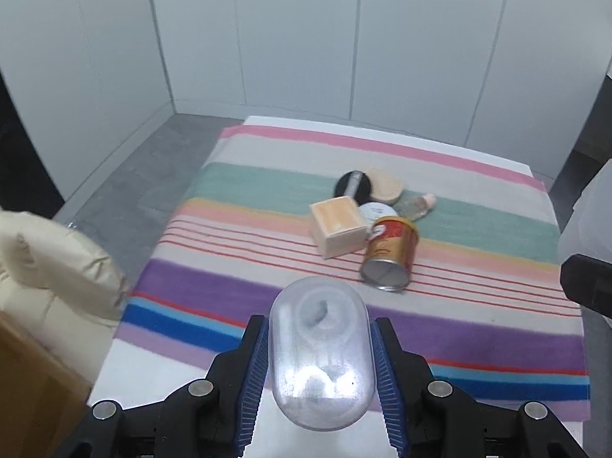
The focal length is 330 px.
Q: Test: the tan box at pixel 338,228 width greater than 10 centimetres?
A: No.
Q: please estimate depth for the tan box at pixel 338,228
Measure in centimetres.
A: Approx. 35.2 centimetres.
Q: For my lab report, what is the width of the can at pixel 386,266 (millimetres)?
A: Approx. 50 millimetres.
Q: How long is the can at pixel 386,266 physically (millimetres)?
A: Approx. 80 millimetres.
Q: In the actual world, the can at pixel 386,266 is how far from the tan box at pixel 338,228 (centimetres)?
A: Approx. 6.7 centimetres.
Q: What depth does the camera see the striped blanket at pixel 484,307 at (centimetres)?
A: Approx. 34.0 centimetres.
